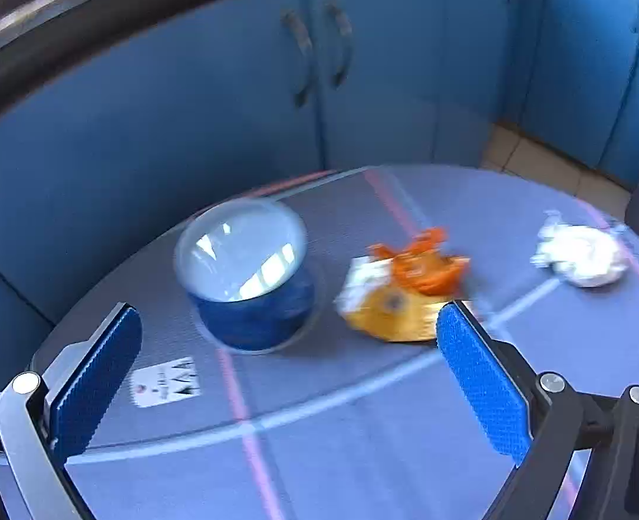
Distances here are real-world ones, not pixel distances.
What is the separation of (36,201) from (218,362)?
0.180m

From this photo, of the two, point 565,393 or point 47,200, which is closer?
point 565,393

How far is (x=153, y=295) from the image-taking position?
0.778ft

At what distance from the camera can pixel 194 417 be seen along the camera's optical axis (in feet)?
0.616

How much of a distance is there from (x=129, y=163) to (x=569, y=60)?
4.408 ft

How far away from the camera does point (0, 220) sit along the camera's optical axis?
0.617 feet

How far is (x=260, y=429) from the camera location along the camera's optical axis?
0.602 feet

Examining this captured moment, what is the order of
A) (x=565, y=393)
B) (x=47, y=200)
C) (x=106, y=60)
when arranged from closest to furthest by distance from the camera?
(x=565, y=393), (x=106, y=60), (x=47, y=200)

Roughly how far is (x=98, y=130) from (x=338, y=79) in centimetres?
28.3

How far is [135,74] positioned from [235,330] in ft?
0.643

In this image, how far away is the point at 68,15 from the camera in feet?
0.509

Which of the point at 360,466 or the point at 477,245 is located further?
the point at 477,245

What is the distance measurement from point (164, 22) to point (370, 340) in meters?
0.264

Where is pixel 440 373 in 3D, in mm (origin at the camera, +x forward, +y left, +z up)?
(196, -70, -67)

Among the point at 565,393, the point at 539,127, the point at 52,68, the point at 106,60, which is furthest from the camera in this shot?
the point at 539,127

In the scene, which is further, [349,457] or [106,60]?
[106,60]

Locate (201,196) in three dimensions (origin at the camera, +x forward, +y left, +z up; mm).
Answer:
(338, 115, 60)

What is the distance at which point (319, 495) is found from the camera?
161 mm

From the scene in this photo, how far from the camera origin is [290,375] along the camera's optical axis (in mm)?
202

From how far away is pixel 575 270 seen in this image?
20.3 centimetres

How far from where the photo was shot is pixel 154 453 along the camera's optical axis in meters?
0.173

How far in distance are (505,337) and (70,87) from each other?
0.330 meters

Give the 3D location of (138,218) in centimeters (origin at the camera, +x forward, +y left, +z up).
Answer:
(29.2, 15.9, 3.3)
